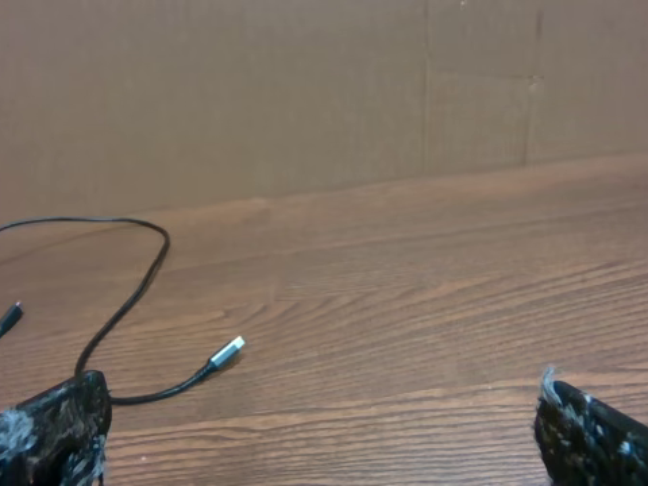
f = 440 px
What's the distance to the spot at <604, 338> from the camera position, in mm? 323 mm
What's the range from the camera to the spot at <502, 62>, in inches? 22.0 in
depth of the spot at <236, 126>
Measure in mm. 578 mm
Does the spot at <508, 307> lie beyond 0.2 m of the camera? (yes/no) yes
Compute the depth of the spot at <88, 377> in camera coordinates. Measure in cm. 8.9 cm
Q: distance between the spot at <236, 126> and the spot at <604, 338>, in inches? 18.5 in
